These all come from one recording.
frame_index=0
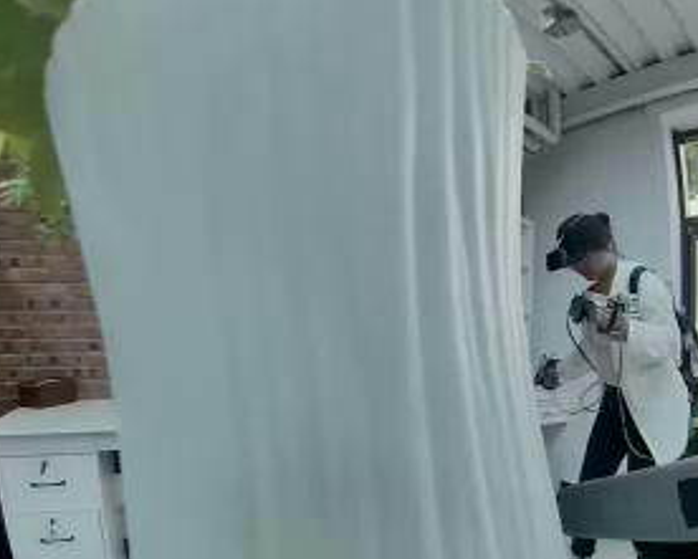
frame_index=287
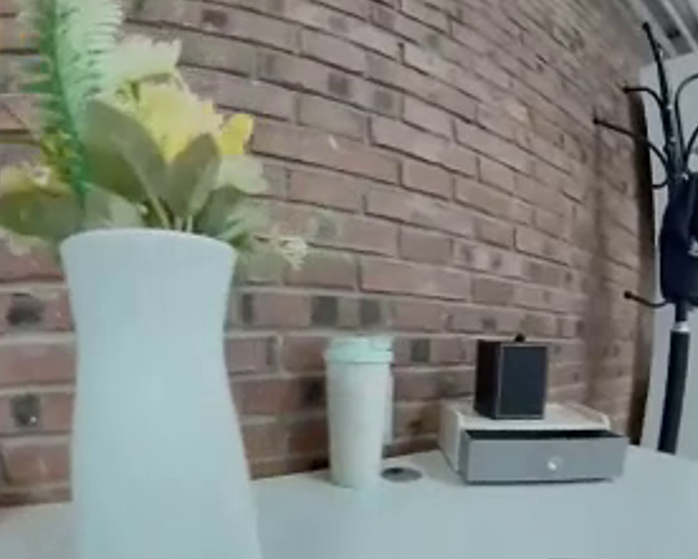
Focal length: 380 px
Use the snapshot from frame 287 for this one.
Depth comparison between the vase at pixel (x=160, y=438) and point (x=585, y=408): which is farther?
point (x=585, y=408)
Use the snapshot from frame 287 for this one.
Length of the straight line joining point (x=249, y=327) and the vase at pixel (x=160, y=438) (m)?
0.37 m
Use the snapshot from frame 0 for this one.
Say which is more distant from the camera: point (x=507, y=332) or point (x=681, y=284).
point (x=681, y=284)
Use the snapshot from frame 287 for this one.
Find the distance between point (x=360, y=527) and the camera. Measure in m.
0.34 m
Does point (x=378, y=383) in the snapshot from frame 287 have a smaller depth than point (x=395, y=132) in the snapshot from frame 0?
nope
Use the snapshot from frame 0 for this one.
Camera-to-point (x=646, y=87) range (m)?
2.32 m
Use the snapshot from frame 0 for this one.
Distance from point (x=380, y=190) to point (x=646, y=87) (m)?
3.39 m
